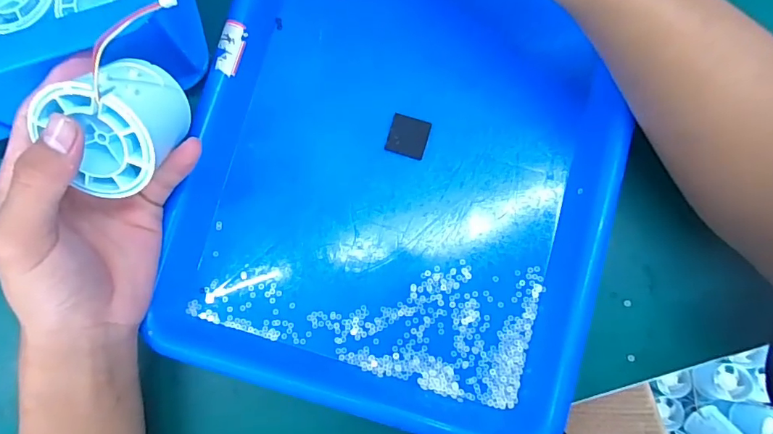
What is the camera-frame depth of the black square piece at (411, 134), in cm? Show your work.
Opposite edges: (413, 117), (402, 156)
Real size across the view: about 2.6 cm
Size in the image = sqrt((413 - 402)^2 + (156 - 117)^2) = 41 px
Focal length: about 460 px
Depth = focal length * real size / size in the image = 460 * 2.6 / 41 = 29.2 cm
